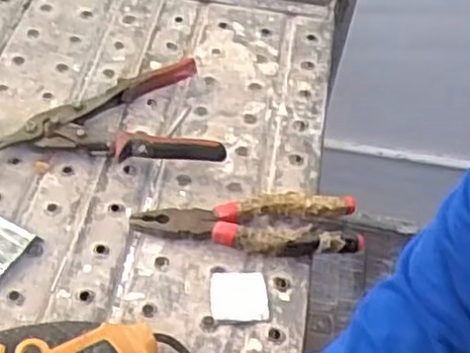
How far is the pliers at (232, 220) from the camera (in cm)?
62.3
